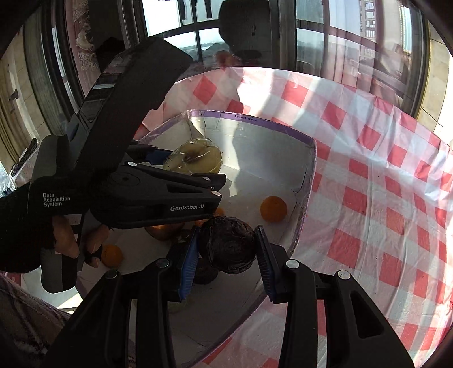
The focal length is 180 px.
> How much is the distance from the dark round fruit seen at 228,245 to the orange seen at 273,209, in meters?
Around 0.162 m.
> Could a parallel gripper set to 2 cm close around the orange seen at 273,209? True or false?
False.
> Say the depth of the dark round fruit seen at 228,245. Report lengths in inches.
Around 4.2 in.
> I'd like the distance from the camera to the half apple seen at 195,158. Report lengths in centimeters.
Around 18.0 cm.
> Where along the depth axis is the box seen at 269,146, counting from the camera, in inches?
Around 10.9 in.
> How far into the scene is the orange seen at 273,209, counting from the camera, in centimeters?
Around 25.3 cm.
